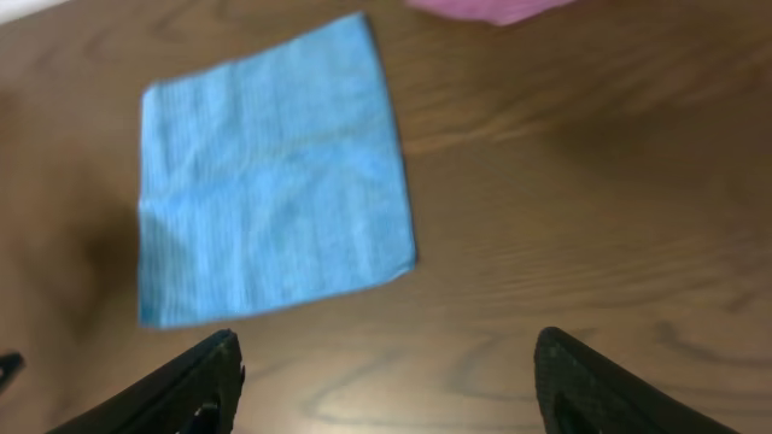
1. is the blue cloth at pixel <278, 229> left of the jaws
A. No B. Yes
B.
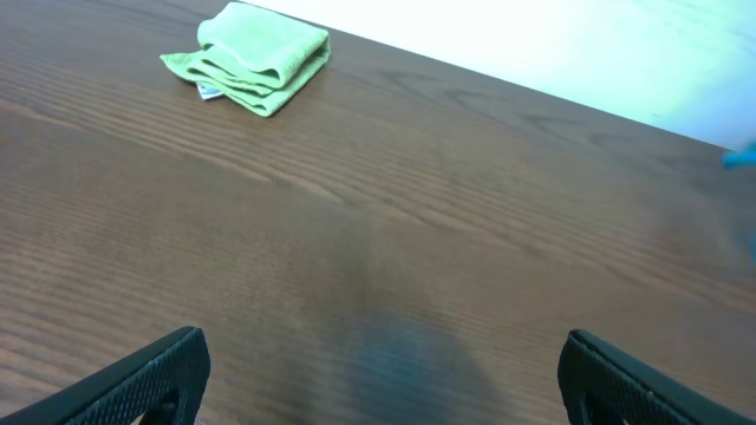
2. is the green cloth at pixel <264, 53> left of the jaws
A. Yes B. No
A.
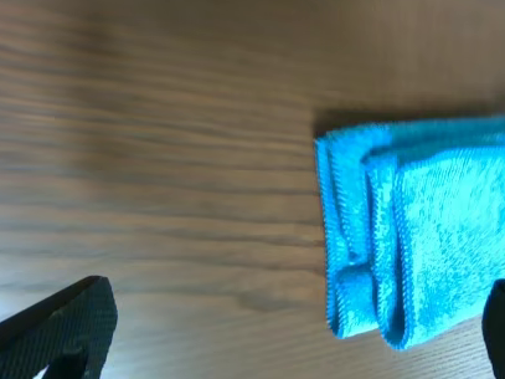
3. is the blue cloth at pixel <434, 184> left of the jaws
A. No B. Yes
A.
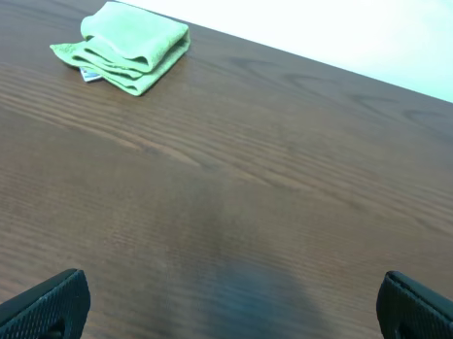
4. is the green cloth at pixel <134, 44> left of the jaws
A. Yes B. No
A.
